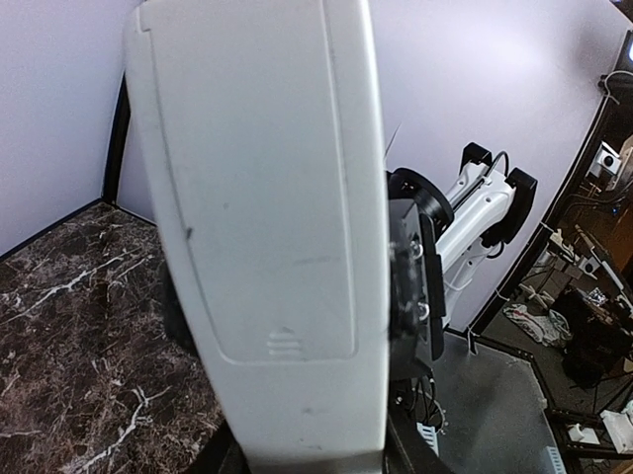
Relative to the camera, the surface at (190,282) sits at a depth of 6cm.
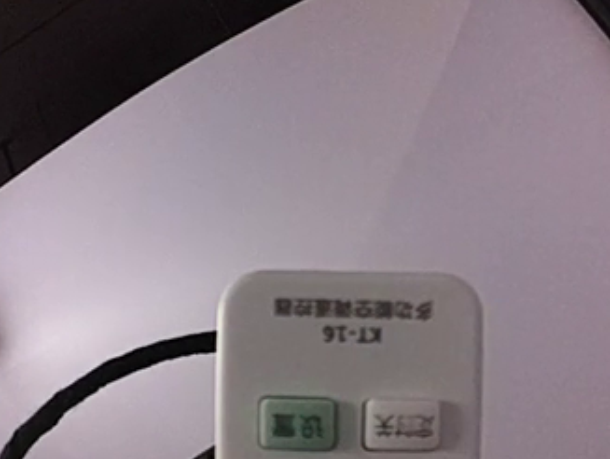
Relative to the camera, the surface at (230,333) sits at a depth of 8cm.
